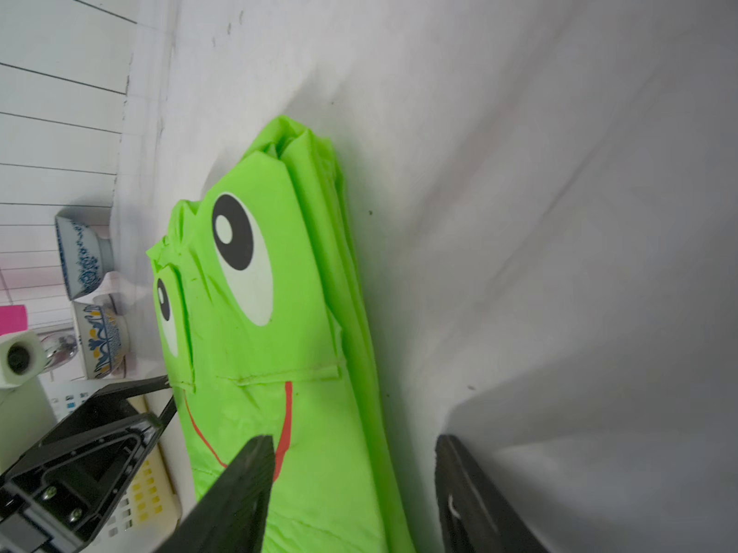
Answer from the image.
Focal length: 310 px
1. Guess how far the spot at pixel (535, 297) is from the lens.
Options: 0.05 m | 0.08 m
0.08 m
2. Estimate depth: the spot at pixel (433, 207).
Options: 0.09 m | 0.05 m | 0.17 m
0.09 m
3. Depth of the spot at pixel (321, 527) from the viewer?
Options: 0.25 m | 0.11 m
0.11 m
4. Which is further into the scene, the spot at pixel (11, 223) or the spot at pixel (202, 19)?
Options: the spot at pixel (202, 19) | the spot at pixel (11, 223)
the spot at pixel (11, 223)
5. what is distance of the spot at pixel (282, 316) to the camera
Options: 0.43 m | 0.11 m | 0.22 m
0.11 m
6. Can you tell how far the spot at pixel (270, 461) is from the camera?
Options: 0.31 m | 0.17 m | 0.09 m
0.09 m
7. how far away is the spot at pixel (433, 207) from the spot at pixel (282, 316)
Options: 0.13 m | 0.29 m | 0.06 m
0.06 m
